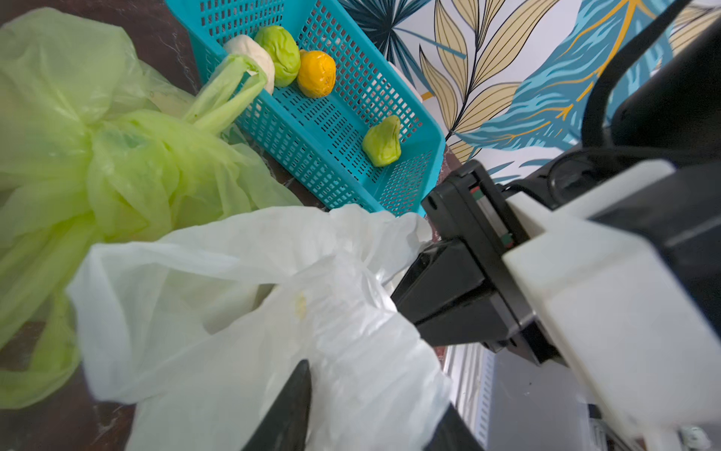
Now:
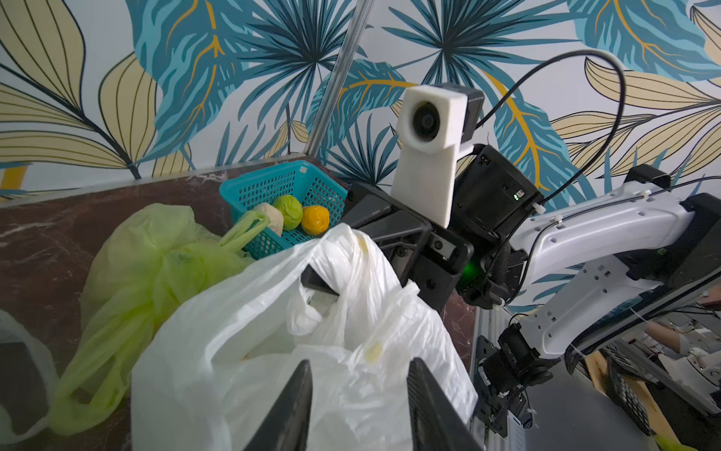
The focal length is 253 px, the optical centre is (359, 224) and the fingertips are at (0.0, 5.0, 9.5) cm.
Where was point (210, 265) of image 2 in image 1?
[185, 157]
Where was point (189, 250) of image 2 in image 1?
[140, 126]
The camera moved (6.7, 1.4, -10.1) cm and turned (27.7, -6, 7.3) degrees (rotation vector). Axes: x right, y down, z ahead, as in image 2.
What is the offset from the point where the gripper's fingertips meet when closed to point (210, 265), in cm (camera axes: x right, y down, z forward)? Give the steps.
In image 1: (185, 157)
Lens distortion: small, but non-square pixels can throw off triangulation
Estimated depth ~ 27.0 cm
Right of the camera ~ -15.9 cm
Down from the camera ~ 4.1 cm
From the fingertips = (right, down, depth) - fingertips = (-15.9, 4.1, 27.0) - (0.0, 5.0, 9.5) = (-15.9, -0.9, 17.5) cm
Is that point where the fingertips would close? no
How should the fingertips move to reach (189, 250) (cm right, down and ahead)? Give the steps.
In image 1: (140, 126)
Lens distortion: small, but non-square pixels can throw off triangulation
Estimated depth ~ 26.8 cm
Right of the camera ~ -18.1 cm
Down from the camera ~ 2.6 cm
From the fingertips = (right, down, depth) - fingertips = (-18.1, 2.6, 26.8) - (0.0, 5.0, 9.5) = (-18.1, -2.4, 17.3) cm
Is that point where the fingertips would close? no
